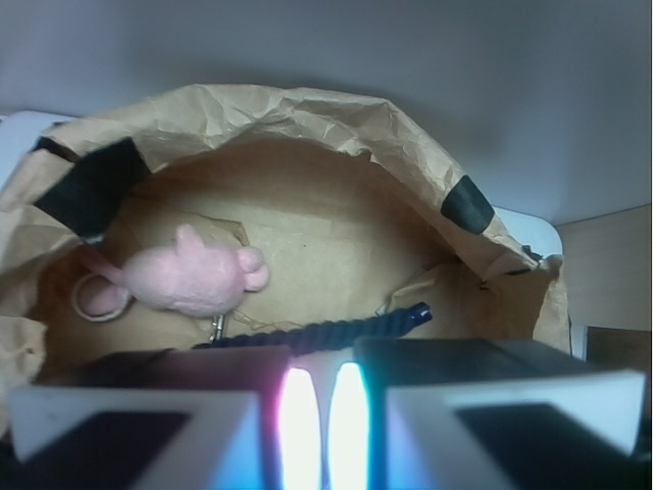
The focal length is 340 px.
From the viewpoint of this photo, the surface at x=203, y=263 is 174 millimetres away.
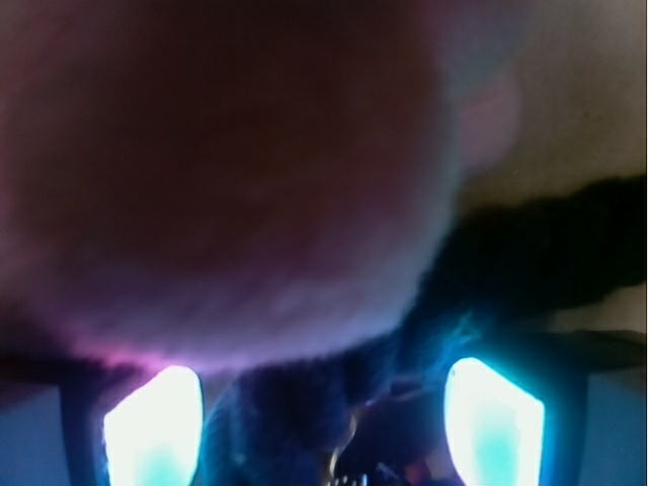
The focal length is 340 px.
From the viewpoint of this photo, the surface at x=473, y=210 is 58 millimetres away.
